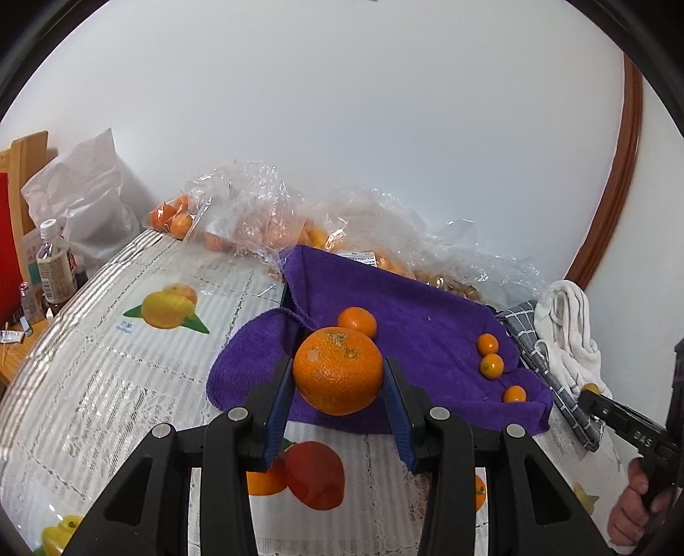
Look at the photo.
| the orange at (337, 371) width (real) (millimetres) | 37 |
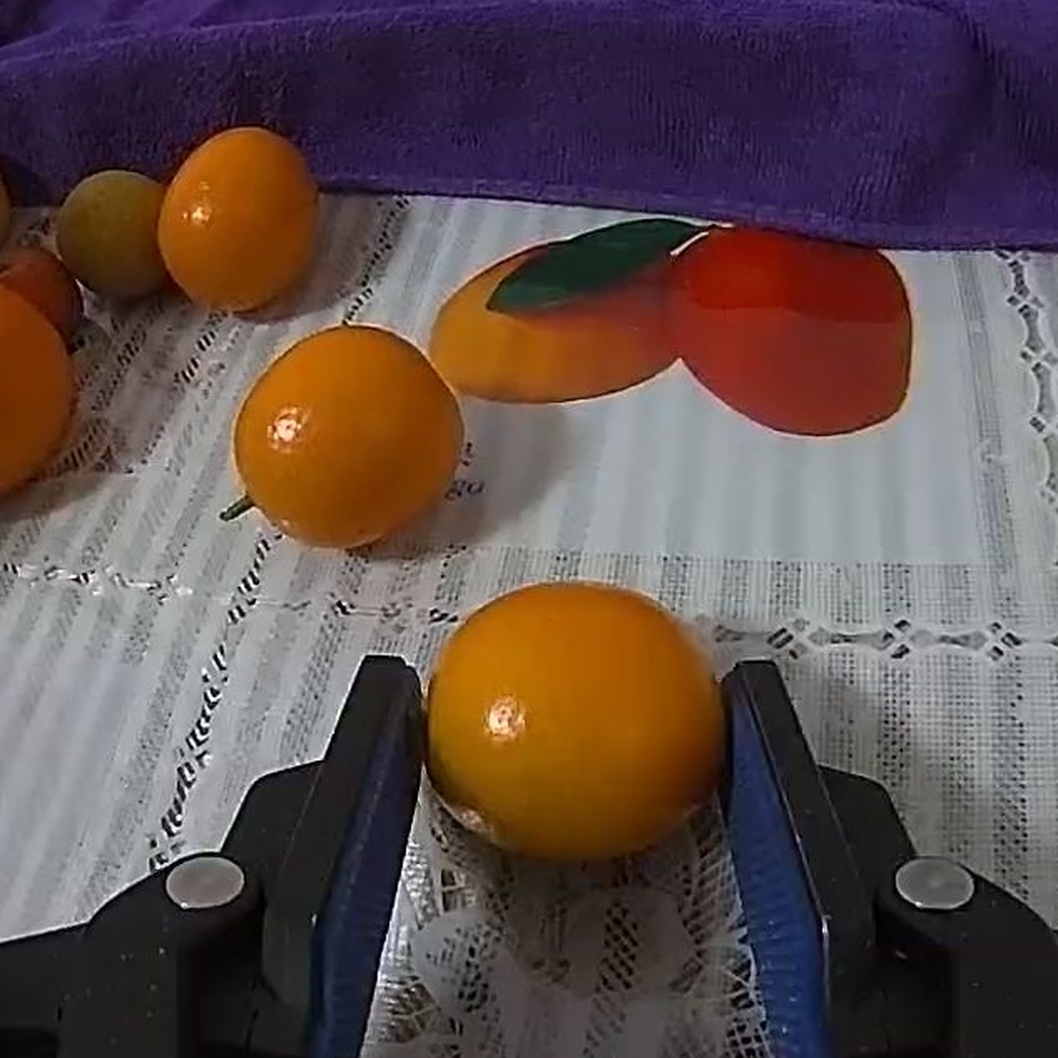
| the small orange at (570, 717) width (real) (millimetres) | 32 |
